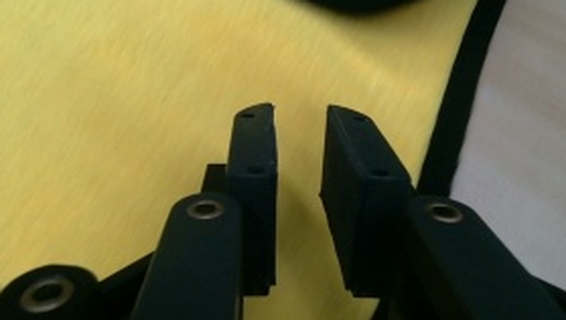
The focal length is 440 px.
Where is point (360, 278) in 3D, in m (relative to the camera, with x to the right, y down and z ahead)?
(0.014, 0.021, 0.082)

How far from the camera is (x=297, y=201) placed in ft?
0.379

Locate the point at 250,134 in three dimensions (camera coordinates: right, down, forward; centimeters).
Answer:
(-0.7, -0.5, 9.1)

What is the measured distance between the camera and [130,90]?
13.7 centimetres

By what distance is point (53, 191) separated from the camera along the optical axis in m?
0.124

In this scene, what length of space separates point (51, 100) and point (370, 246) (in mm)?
109

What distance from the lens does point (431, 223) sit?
0.227 ft

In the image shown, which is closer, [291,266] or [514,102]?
[291,266]

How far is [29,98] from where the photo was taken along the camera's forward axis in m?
0.133

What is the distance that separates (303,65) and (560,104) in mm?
83

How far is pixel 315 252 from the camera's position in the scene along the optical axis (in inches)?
4.25

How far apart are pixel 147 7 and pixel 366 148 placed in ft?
0.342

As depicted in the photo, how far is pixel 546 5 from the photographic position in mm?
160

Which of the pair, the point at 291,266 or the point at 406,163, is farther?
the point at 406,163

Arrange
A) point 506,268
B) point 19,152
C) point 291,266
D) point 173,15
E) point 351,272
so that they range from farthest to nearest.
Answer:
1. point 173,15
2. point 19,152
3. point 291,266
4. point 351,272
5. point 506,268

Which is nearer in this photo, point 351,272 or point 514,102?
point 351,272

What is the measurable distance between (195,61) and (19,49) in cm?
5.9

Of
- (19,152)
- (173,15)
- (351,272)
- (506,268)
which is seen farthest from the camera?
(173,15)

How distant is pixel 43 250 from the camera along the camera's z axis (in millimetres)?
118

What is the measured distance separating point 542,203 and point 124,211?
11.9 cm

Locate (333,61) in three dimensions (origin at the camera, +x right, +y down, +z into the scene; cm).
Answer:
(1.7, -3.3, 14.7)

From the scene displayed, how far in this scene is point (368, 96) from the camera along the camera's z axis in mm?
144

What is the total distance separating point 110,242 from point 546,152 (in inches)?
5.08
